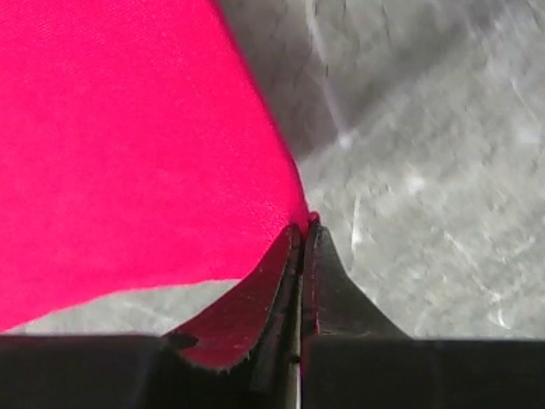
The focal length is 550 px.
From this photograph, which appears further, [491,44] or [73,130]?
[73,130]

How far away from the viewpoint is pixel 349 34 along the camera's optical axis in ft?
0.450

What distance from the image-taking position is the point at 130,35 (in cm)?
14.2

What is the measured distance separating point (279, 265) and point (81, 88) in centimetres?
8.3

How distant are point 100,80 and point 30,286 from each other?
0.106 m

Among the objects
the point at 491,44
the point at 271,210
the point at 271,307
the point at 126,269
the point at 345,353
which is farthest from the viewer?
the point at 126,269

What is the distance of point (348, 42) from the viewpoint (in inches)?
5.47

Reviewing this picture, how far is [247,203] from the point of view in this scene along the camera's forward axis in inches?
7.07

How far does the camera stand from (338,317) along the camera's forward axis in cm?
8.5

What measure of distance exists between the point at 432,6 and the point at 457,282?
4.37 inches

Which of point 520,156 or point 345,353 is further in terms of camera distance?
point 520,156

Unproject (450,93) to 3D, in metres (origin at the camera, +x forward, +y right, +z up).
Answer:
(0.145, 0.049, 0.030)

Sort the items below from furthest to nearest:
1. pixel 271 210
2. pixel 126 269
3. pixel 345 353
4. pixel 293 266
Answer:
pixel 126 269 → pixel 271 210 → pixel 293 266 → pixel 345 353

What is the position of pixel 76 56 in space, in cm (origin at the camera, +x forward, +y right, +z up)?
(14.9, -5.2, 3.9)

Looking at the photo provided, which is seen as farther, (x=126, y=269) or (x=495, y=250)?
(x=126, y=269)

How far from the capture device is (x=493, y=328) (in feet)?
0.726

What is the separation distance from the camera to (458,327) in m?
0.223

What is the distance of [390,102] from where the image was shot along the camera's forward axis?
150mm

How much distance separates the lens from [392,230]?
0.187 m

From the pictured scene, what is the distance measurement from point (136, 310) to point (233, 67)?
0.431ft

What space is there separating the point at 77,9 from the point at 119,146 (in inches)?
1.70

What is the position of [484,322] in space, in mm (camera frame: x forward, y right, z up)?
(219, 86, -48)

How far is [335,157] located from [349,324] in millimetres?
91
